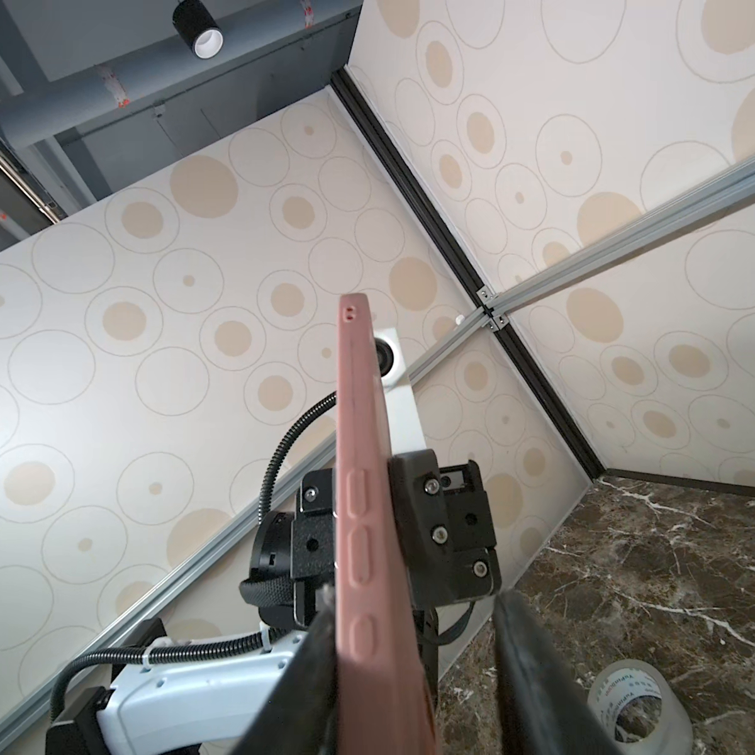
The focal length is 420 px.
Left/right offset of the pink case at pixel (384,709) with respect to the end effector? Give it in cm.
left: 0.7 cm
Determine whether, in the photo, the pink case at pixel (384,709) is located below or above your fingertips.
below
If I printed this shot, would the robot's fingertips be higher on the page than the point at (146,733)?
yes
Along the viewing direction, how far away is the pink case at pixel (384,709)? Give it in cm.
7.1 cm
